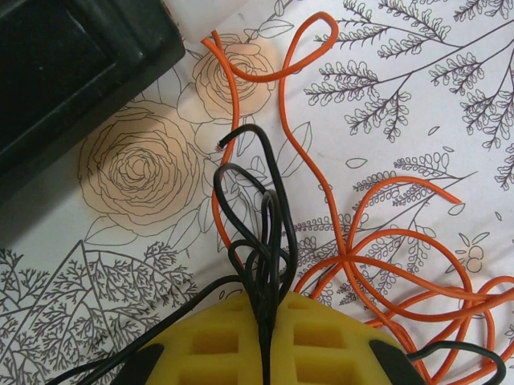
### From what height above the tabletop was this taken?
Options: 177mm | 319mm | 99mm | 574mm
99mm

